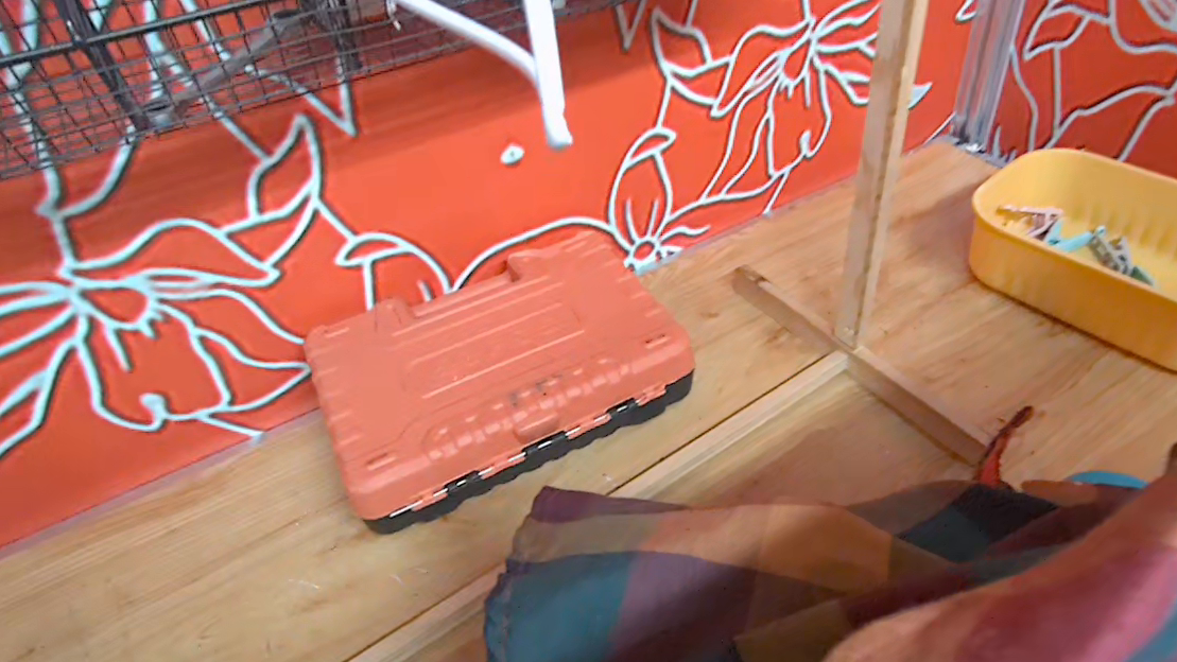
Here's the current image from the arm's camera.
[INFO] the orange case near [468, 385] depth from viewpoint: 20.7 inches
